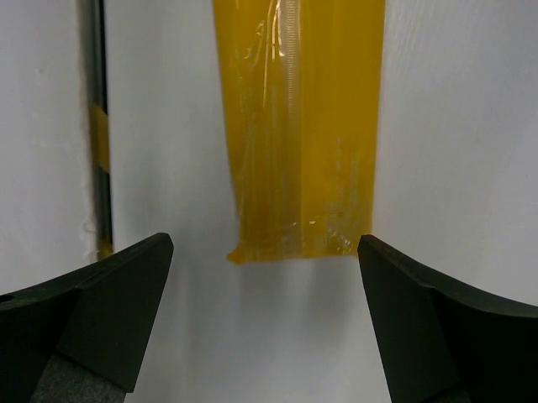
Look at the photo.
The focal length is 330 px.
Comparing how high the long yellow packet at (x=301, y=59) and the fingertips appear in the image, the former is higher.
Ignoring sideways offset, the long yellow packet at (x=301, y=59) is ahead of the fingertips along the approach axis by 8.5 centimeters.
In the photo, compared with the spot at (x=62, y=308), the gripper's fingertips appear higher.
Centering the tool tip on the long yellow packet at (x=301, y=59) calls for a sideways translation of 1.8 centimeters to the right.
